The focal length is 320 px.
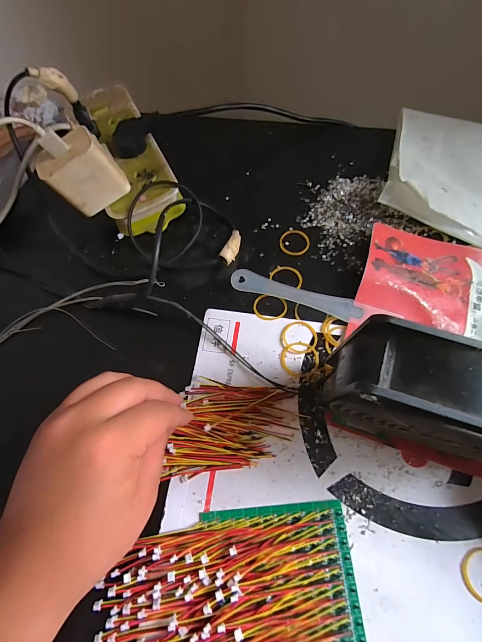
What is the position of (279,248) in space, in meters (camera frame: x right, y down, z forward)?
(0.039, -0.074, 0.321)

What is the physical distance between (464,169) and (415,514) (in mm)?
333

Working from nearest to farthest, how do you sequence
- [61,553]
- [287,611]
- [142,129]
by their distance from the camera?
[61,553] < [287,611] < [142,129]

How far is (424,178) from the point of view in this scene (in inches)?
12.50

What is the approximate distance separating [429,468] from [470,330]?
12.4cm

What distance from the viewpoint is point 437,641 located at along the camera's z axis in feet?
0.656

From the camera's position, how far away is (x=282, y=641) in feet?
0.643

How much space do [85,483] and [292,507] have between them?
0.482 feet

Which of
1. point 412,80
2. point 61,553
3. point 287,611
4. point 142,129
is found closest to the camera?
point 61,553

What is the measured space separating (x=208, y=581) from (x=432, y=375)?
0.620 ft

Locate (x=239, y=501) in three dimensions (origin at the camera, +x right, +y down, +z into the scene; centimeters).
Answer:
(-0.1, 13.2, 23.2)

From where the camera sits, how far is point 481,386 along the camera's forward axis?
145mm

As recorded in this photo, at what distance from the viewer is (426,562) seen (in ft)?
0.707

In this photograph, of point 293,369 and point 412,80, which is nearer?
point 293,369

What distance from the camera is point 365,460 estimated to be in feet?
0.790

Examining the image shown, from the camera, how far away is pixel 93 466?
0.498ft

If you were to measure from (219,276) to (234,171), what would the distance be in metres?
0.136

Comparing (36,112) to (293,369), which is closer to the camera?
(293,369)

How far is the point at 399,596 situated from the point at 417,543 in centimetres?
3.4

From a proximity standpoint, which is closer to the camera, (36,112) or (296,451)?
(296,451)

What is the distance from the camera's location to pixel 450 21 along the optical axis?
0.493 m

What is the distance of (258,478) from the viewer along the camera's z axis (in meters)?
0.237

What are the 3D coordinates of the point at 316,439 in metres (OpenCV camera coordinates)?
(0.059, 0.092, 0.247)
